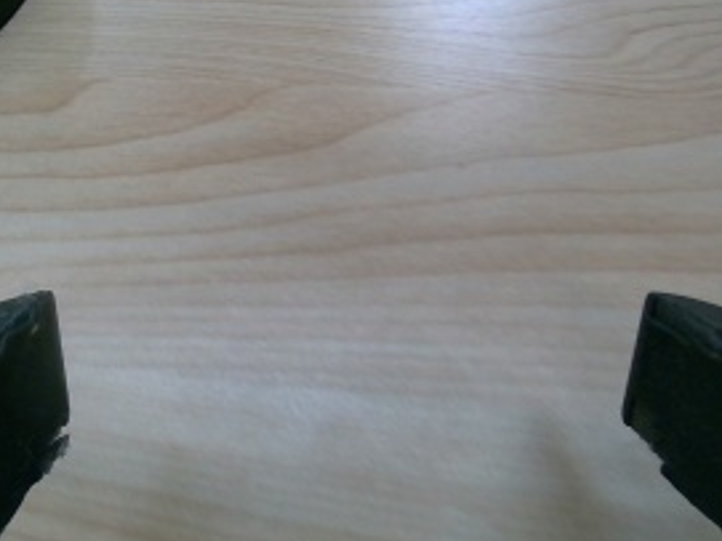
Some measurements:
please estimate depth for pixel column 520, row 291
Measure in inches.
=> 5.1
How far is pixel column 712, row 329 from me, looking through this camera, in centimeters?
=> 7.8
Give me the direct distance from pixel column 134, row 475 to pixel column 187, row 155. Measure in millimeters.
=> 80
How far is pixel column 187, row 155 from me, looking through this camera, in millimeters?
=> 147
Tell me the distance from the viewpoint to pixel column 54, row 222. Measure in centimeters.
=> 13.7
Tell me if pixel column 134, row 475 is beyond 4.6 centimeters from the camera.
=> Yes
